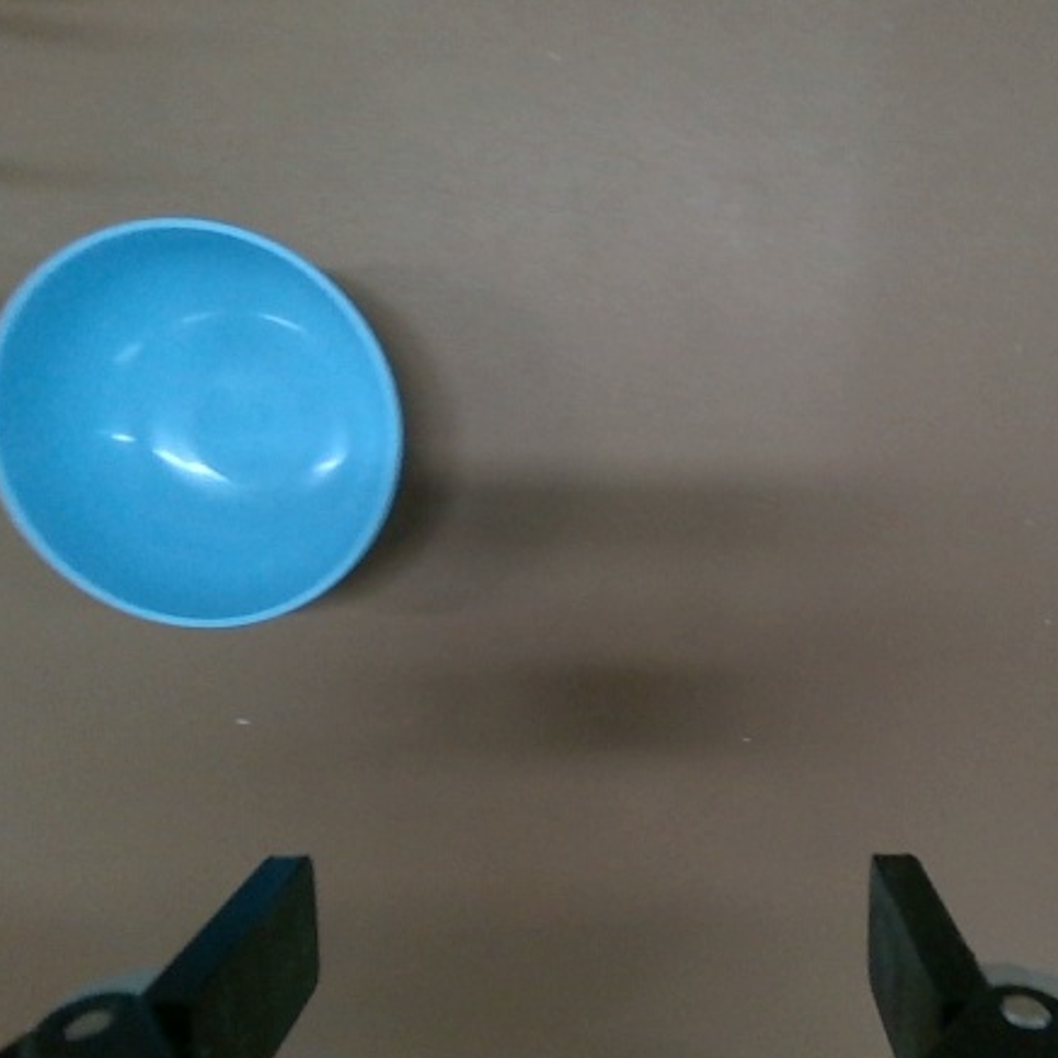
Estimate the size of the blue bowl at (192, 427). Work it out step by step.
Actual span: about 13.4 cm
Opposite edges: (37, 269), (342, 574)
Span in the image = sqrt((342 - 37)^2 + (574 - 269)^2) = 431 px
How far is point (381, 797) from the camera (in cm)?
38.9
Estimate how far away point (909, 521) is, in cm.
37.8
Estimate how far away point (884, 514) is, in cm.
37.7
